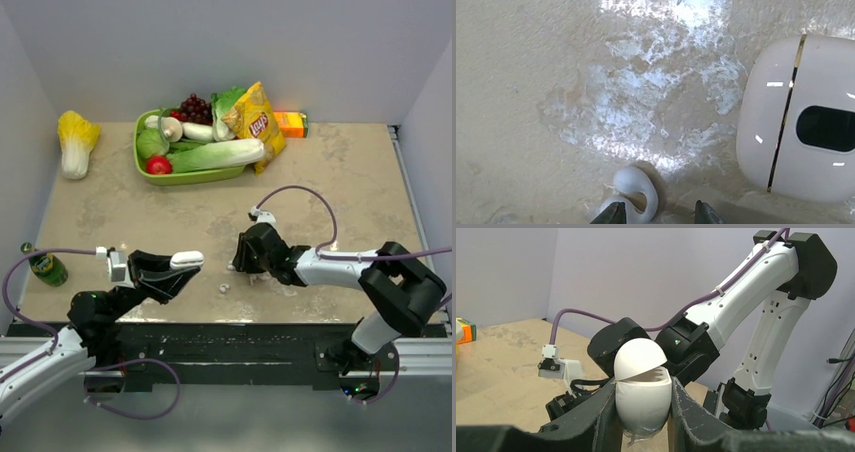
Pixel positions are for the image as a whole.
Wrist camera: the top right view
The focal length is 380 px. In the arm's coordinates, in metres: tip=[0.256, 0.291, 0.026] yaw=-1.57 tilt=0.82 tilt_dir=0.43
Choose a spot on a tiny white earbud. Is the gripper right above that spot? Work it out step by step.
Tiny white earbud: at (636, 190)
Where the gripper would land: (673, 202)
Error right in the picture ≈ -0.017 m
Error up in the picture ≈ 0.004 m
Picture right, in the arm's axes = (cos(yaw), sin(yaw)) = (cos(-1.57), sin(-1.57)) = (0.001, -1.000)
Picture up, in the arm's axes = (-sin(yaw), cos(yaw)) = (1.000, 0.001)
Move = error right × picture right + error up × picture up = -0.017 × (0.001, -1.000) + 0.004 × (1.000, 0.001) = (0.004, 0.017) m
Goal = tip + move = (0.256, 0.291) + (0.004, 0.017) = (0.260, 0.308) m
Distance to move = √(0.004² + 0.017²) = 0.017 m
Lined up (within 0.02 m)? 0.017 < 0.02, so yes
